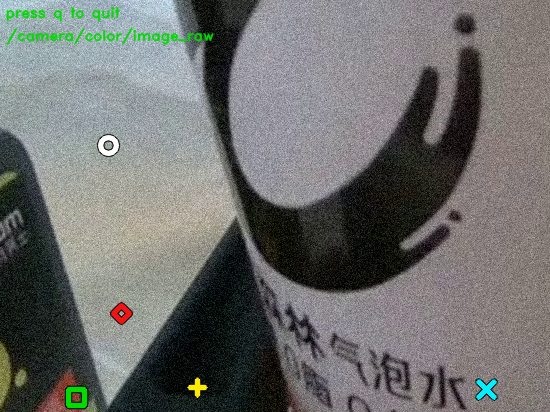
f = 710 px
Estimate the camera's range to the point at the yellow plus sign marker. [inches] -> 3.6
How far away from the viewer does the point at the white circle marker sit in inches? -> 8.6
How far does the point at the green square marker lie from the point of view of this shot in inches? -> 6.0
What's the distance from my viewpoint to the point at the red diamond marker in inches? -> 8.9
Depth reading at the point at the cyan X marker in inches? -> 2.6
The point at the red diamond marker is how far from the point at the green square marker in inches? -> 2.9
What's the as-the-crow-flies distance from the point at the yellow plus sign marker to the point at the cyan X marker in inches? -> 1.6
